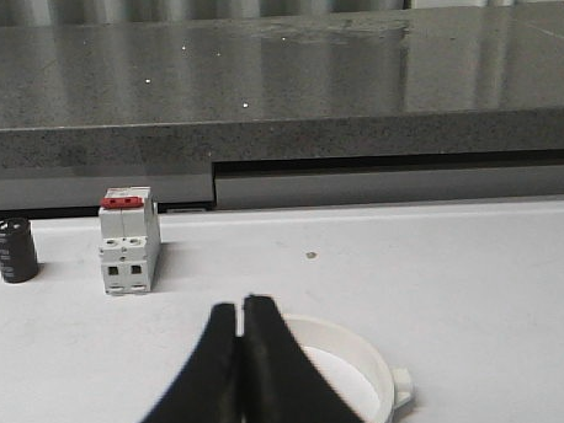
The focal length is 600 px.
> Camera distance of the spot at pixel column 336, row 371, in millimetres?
397 millimetres
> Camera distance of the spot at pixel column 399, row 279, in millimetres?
491 millimetres
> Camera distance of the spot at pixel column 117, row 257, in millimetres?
457 millimetres
